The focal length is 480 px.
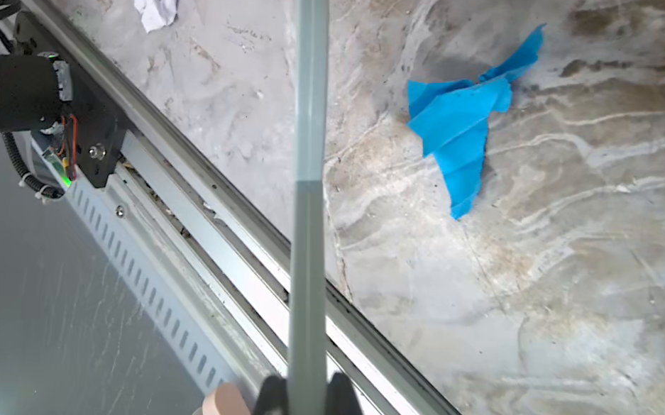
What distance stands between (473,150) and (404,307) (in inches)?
3.47

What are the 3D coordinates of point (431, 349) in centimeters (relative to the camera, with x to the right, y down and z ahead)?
(5.0, 6.5, 26.0)

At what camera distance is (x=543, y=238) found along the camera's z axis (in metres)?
0.219

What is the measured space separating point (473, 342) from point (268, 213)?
0.136 m

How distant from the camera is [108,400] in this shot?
449mm

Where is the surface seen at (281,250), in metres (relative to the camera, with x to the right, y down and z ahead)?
(-0.033, 0.024, 0.310)

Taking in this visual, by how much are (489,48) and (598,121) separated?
5.3 centimetres

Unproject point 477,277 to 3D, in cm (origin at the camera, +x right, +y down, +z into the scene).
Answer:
(6.8, 2.9, 23.9)

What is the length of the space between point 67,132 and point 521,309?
0.383m

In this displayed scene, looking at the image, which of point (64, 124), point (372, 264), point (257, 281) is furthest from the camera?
point (64, 124)

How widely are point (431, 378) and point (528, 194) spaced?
0.340ft

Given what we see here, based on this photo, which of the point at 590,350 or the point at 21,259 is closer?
the point at 590,350

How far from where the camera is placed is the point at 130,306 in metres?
0.407

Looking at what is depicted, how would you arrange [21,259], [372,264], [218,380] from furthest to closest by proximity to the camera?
[21,259], [218,380], [372,264]

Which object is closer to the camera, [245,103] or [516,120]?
[516,120]

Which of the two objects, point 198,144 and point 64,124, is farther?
point 64,124

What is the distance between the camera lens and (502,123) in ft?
0.717

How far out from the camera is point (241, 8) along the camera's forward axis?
11.47 inches

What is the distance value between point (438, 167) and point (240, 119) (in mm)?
136

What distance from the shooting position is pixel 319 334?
3.96 inches

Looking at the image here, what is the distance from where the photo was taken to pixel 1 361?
0.589m

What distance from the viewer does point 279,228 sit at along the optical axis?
1.004 ft

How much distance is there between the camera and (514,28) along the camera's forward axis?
0.680 ft
